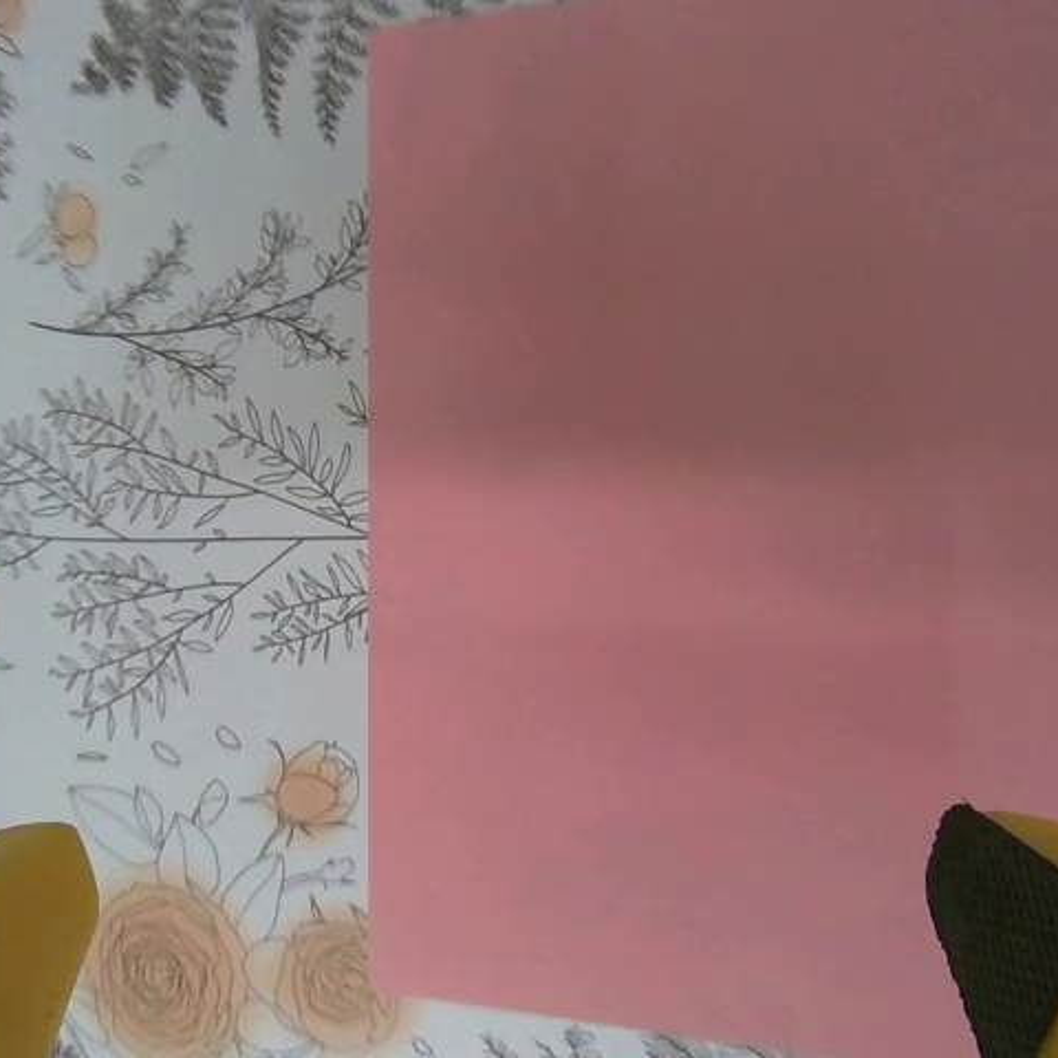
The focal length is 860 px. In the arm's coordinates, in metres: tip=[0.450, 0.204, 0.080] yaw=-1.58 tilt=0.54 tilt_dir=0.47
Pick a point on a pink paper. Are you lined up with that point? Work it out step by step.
Pink paper: at (792, 309)
Spot straight below the gripper: (611, 733)
Error right in the image ≈ 0.033 m
Error up in the image ≈ 0.074 m
Image right, in the arm's axes = (cos(yaw), sin(yaw)) = (cos(-1.58), sin(-1.58)) = (-0.009, -1.000)
Image up, in the arm's axes = (-sin(yaw), cos(yaw)) = (1.000, -0.009)
Move = error right * image right + error up * image up = 0.033 * (-0.009, -1.000) + 0.074 * (1.000, -0.009) = (0.074, -0.034) m
Goal = tip + move = (0.450, 0.204) + (0.074, -0.034) = (0.524, 0.170) m
Length of the move = sqrt(0.074^2 + (-0.034)^2) = 0.081 m
Lined up (within 0.02 m)? 0.081 >= 0.02, so no
